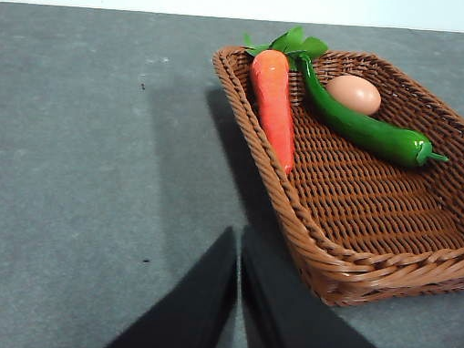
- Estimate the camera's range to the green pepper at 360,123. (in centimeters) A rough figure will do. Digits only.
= 38
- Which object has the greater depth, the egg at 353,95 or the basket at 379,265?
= egg
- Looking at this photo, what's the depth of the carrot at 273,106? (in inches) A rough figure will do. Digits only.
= 14
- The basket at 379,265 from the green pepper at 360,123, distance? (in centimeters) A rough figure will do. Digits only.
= 20
